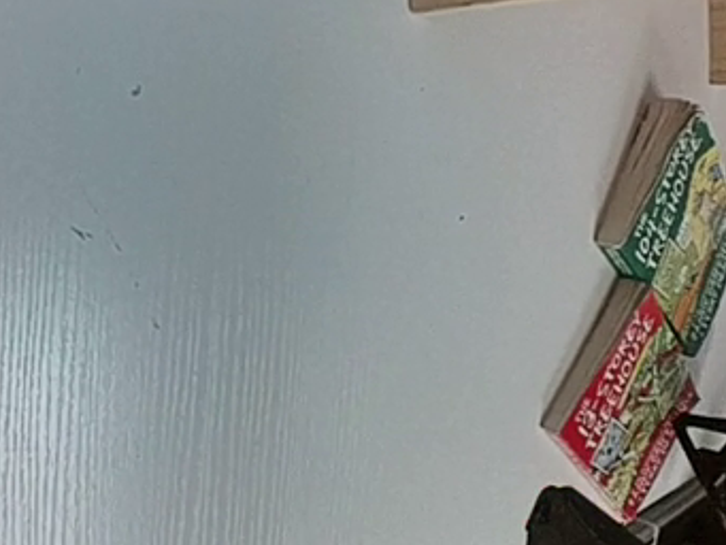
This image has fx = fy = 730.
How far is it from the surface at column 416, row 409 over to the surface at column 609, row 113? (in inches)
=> 9.9 in
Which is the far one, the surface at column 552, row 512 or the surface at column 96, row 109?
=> the surface at column 96, row 109
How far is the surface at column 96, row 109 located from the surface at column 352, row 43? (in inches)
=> 5.3 in
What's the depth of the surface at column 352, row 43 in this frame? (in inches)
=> 13.4 in
